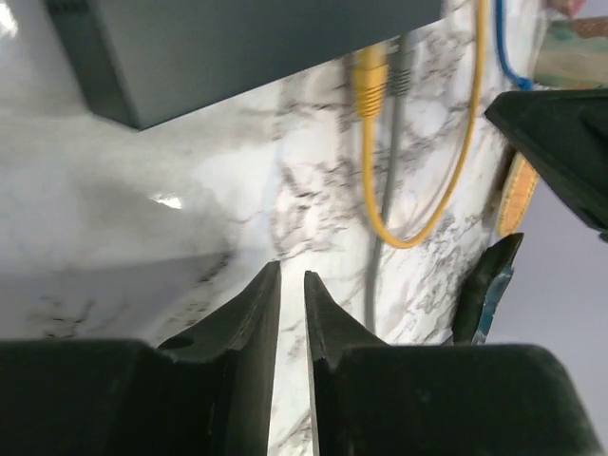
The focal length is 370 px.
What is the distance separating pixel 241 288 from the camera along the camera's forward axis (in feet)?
0.538

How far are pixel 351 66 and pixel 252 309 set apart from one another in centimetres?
12.6

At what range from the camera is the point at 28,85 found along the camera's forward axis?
3.29 inches

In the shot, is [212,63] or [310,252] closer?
[212,63]

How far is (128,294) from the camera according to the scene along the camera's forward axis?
12.1 cm

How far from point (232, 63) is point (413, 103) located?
0.167 m

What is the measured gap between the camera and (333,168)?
0.188 m

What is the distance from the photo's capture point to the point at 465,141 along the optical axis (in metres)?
0.320

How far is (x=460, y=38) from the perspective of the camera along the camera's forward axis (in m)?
0.254

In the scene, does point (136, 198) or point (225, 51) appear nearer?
point (225, 51)

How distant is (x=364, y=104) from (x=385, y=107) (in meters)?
0.047

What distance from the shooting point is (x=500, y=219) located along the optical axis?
478 millimetres

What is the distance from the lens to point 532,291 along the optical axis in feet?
2.118

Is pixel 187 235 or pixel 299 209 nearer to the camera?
pixel 187 235

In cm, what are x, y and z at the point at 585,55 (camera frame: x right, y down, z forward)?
(30.9, -19.6, 40.7)

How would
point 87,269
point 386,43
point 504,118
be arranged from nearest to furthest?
1. point 87,269
2. point 504,118
3. point 386,43

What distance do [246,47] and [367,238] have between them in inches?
6.56

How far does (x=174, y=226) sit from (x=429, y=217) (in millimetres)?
252

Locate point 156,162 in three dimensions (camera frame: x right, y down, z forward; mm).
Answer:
(-46, -21, 113)

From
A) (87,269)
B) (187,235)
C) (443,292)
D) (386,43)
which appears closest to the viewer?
(87,269)

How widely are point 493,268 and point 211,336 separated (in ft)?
1.785

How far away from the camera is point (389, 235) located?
0.768 feet

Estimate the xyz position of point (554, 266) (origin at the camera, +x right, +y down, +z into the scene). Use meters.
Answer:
(0.418, 0.057, 0.621)
